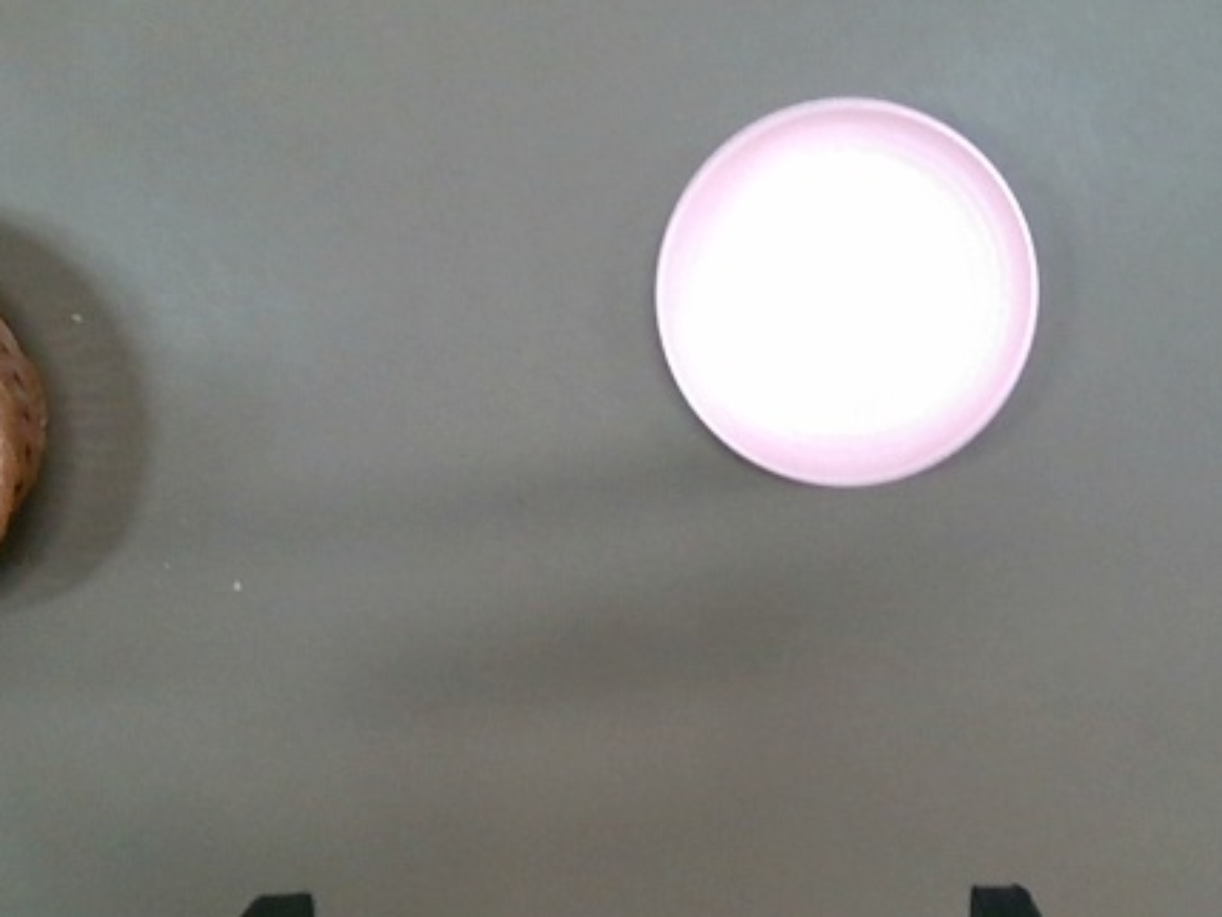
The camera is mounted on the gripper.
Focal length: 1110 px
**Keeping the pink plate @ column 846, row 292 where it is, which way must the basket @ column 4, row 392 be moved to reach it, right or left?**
Right

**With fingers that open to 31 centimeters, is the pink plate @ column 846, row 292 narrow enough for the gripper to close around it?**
Yes

